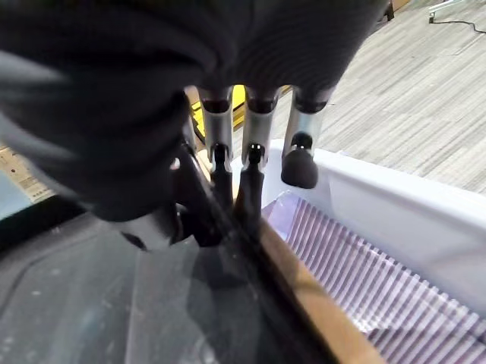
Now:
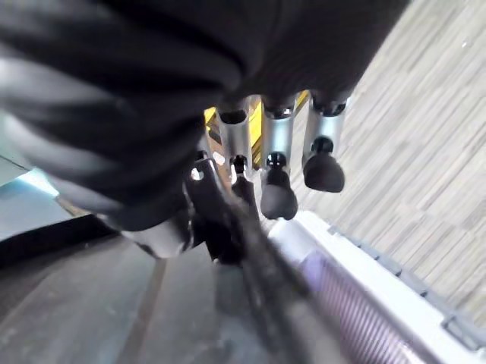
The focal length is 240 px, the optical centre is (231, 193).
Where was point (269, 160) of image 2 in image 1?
moved
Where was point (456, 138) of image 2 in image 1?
[413, 156]
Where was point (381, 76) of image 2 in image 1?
[352, 94]
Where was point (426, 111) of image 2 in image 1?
[388, 130]
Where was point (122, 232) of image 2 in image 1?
on the gripper
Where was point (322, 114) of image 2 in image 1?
on the gripper
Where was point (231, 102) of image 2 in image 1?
on the gripper
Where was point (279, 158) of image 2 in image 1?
moved
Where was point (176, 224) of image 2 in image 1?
on the gripper
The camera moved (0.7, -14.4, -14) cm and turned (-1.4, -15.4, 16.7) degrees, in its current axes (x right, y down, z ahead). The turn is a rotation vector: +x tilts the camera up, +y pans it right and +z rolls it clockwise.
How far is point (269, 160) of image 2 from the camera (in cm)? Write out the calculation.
Match in image 1: it moved, so can't triangulate
Depth by eye ≈ 12.3 cm
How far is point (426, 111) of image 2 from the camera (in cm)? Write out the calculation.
Match in image 1: (388, 130)
Lens distortion: small
Corrected for the turn = (388, 130) rotated by (1.4, 15.4, -16.7) degrees = (469, 43)
Shift in y = 43 - 111 = -68 px
Pixels from centre = 43 - 193 = -150 px
Depth = (focal length * move down - pixels from centre * move ahead) / shift = (240 * (-14.4) - (-150) * (-14)) / (-68) = (-3456 - 2100) / (-68) = -5556 / (-68) = 81.7 cm
